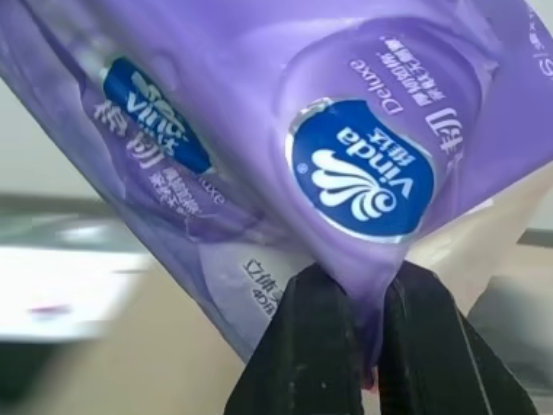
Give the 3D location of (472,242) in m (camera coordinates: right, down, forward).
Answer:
(0.036, 0.006, 0.103)

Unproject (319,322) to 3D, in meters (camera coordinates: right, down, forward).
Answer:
(0.006, 0.015, 0.072)

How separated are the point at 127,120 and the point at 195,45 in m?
0.027

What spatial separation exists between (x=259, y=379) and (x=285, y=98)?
0.048m

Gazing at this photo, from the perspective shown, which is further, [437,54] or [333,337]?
[437,54]

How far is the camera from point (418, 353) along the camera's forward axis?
2.63 inches

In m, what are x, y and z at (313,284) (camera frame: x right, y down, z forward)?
(0.006, 0.011, 0.084)

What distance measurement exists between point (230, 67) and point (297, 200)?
0.086 feet

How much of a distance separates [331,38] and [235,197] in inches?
1.30

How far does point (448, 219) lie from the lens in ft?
0.318

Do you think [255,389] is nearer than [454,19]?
Yes

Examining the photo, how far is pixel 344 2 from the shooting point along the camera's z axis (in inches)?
4.34

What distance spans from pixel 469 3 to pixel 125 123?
75 mm

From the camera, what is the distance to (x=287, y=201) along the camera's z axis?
88 mm

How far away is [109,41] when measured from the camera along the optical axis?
0.368 feet

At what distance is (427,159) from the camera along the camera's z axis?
0.094 meters

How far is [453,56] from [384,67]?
0.017 m

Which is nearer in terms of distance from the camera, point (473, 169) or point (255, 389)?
point (255, 389)

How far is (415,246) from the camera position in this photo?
96 mm

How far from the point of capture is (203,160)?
10.8 cm

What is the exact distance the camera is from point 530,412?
6.1cm
